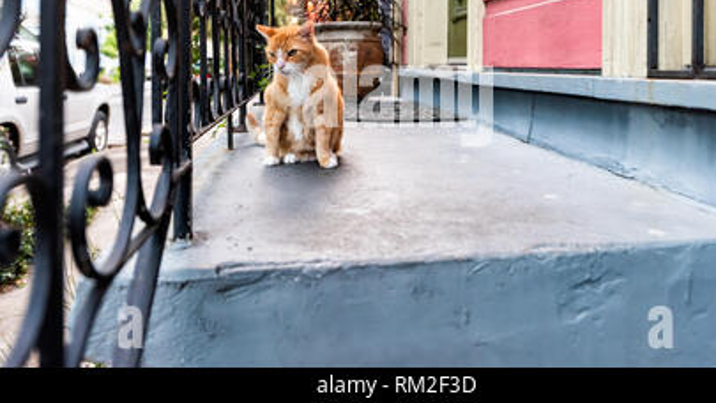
[request] Is the orange tabby cat set back farther from the camera than the concrete step? (Y/N)
[reply] Y
[request] Is the surface at (655, 264) set back farther from the camera than the terracotta planter? (Y/N)
[reply] N
[request] Is the surface at (442, 299) set back farther from the camera than the potted plant? (Y/N)
[reply] N
[request] Distance from the orange tabby cat at (301, 101) to the terracotta planter at (352, 53) in inches? Number only.
[reply] 63.4
